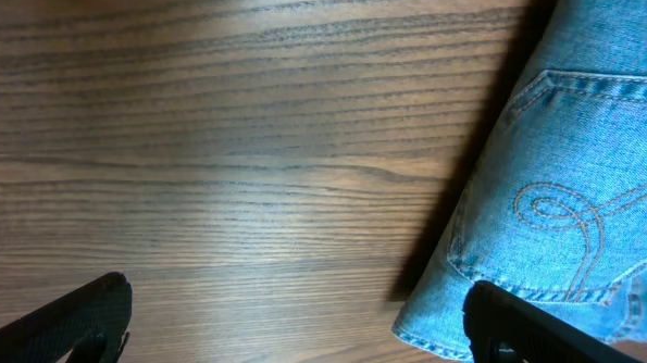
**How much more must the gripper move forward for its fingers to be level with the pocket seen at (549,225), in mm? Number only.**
77

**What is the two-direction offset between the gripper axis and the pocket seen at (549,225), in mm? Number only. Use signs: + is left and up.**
[-128, -33]

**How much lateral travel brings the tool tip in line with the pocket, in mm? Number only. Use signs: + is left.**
-128

